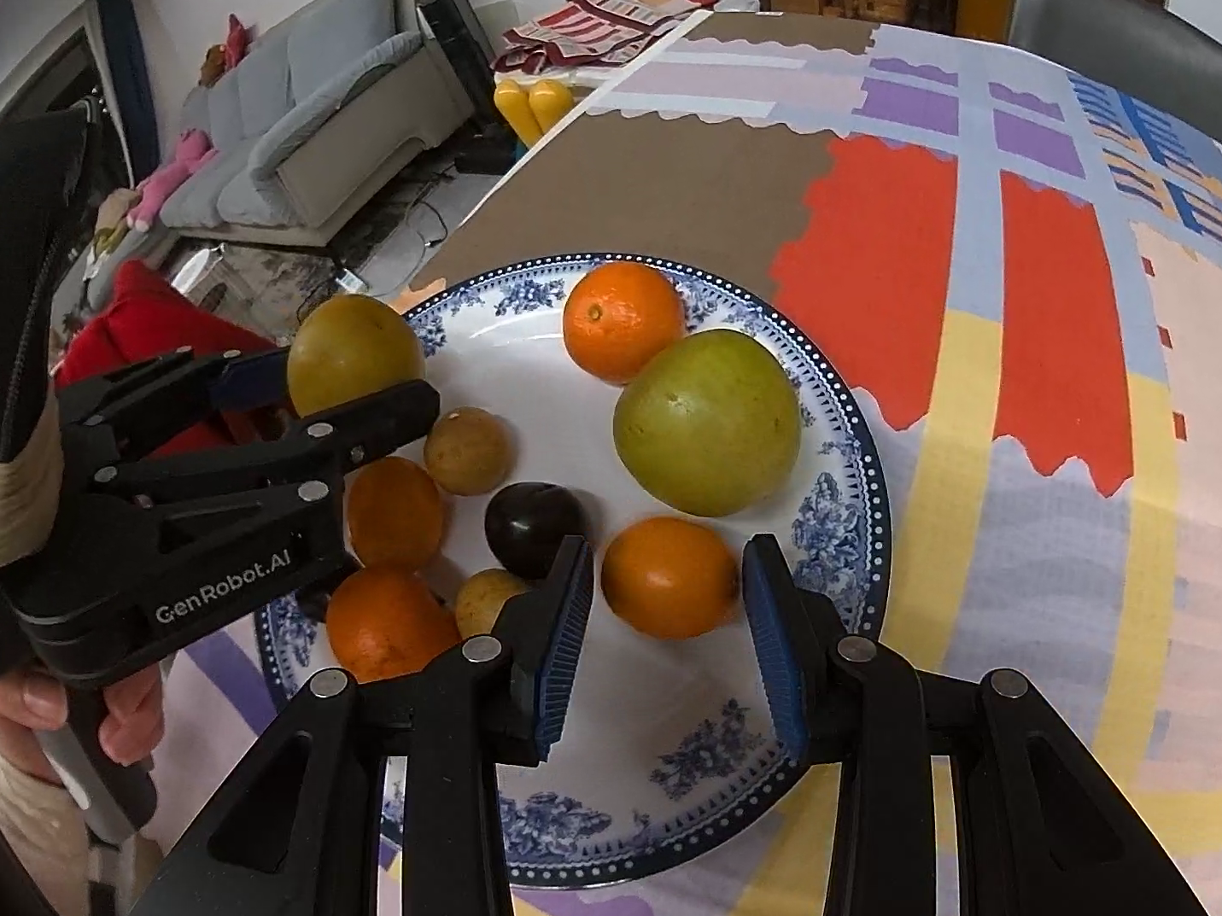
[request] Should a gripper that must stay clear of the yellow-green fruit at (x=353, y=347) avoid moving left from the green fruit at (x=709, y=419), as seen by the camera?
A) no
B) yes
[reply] B) yes
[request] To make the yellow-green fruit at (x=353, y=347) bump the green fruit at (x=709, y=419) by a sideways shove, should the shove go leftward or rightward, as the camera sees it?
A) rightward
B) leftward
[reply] A) rightward
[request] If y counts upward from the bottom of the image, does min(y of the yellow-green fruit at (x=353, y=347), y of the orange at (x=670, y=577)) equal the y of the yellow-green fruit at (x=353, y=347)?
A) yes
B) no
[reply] B) no
